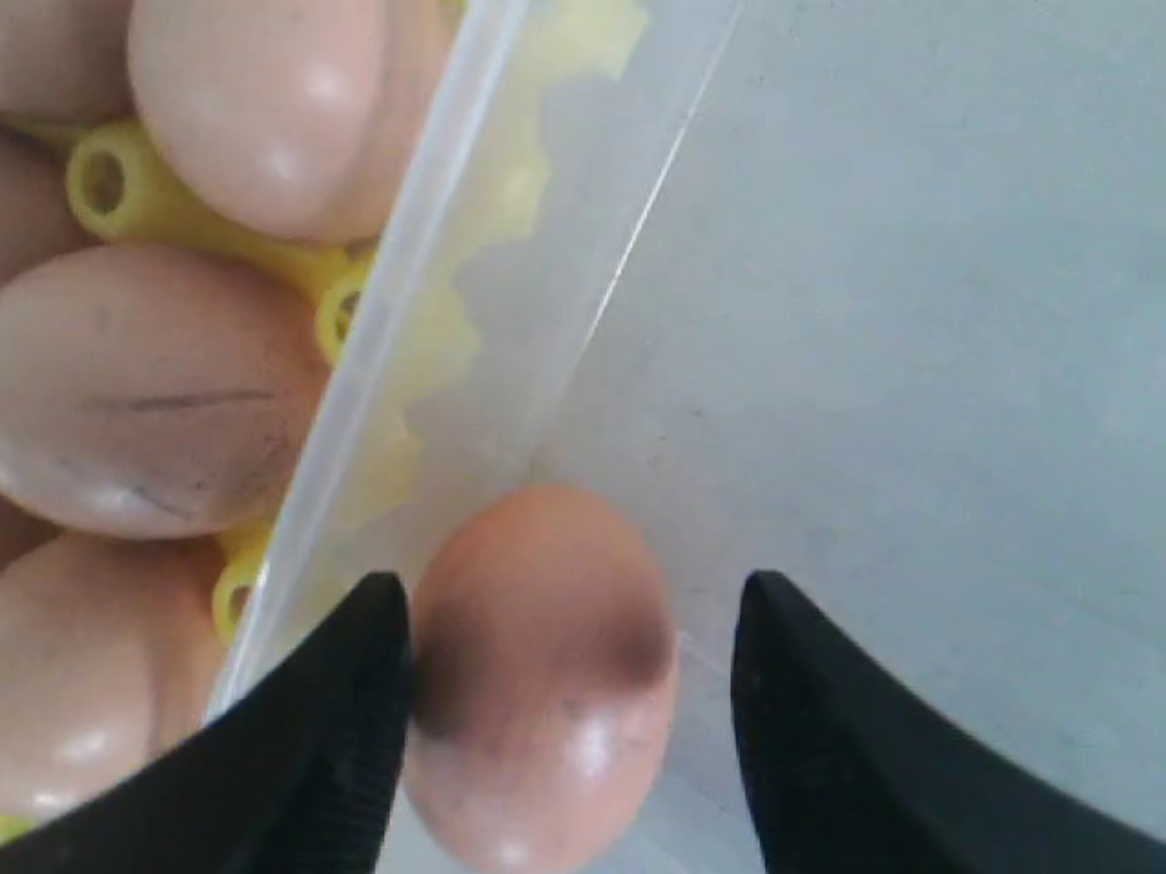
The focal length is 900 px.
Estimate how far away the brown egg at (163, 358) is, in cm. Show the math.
Actual size ≈ 3.9 cm
Edges: (163, 248), (163, 536)
Size in the image = 536 - 248 = 288 px
Distance from the camera = focal length × actual size / size in the image = 900 × 3.9 / 288 = 12.2 cm
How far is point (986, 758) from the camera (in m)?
0.076
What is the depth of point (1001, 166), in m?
0.130
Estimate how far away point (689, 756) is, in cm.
16.0
